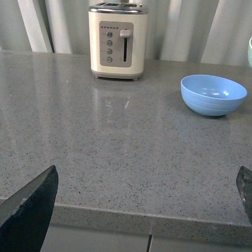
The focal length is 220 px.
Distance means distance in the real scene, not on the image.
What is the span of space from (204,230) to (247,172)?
0.189m

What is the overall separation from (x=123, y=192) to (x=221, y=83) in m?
0.366

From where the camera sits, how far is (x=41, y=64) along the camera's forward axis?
2.369 ft

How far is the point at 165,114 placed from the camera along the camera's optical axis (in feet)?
1.484

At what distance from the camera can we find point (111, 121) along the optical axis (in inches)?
16.63

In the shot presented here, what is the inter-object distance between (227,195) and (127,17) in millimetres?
447

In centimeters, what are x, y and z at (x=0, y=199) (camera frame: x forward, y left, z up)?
(26.0, 15.5, -9.0)

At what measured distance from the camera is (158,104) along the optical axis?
0.494 meters

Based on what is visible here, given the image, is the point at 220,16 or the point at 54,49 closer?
the point at 220,16

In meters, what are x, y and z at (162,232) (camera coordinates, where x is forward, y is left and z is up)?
(0.256, -0.044, -0.128)

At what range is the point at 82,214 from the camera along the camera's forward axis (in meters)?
0.257

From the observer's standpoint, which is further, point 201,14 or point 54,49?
point 54,49

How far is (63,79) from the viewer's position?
0.607 m

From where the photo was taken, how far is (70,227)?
10.44 inches

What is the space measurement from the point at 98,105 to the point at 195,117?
0.209m

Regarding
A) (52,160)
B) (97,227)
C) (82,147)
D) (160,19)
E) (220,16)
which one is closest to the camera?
(97,227)

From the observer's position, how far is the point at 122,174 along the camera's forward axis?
302 mm
